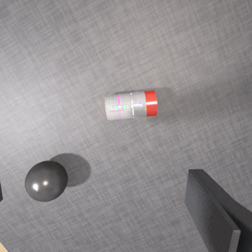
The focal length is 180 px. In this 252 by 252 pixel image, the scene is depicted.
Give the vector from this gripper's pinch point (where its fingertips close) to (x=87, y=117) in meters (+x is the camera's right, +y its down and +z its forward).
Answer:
(-0.027, -0.041, 0.106)

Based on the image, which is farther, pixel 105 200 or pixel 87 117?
pixel 105 200

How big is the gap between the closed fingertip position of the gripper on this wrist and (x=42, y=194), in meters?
0.11

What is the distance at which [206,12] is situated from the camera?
0.18 m

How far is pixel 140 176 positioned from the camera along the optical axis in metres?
0.22

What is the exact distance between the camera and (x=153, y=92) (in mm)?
178

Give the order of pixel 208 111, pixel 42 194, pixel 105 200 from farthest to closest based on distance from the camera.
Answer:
pixel 105 200 → pixel 208 111 → pixel 42 194

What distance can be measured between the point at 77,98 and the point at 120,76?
53mm

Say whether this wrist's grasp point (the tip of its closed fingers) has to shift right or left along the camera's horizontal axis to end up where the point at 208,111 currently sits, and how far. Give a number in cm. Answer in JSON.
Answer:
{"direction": "right", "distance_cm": 10.8}

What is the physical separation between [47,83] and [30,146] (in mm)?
76

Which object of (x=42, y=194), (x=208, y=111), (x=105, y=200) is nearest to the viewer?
(x=42, y=194)

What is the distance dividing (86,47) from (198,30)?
0.374 feet

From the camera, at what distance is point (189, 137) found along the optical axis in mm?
209

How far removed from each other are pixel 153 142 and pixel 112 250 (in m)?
0.16

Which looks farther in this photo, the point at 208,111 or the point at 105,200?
the point at 105,200

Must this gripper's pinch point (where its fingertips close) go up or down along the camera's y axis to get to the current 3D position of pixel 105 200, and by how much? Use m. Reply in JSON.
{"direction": "down", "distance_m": 0.061}

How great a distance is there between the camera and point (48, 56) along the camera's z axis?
7.40 inches

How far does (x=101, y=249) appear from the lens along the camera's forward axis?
0.802 feet

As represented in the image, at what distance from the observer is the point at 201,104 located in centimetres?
20.0

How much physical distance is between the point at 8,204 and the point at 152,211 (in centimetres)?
18.3

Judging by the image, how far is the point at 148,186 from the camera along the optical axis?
0.731ft

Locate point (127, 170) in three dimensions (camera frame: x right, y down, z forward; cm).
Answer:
(0.2, 5.3, 21.8)

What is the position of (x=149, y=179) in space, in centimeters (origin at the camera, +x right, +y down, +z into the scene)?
(2.9, 6.5, 22.1)

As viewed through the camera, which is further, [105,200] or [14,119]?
[105,200]

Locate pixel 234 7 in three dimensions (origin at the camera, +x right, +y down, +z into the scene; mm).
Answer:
(106, -116, 178)

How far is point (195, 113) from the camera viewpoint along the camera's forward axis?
7.95 inches

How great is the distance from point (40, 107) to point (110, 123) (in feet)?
0.26
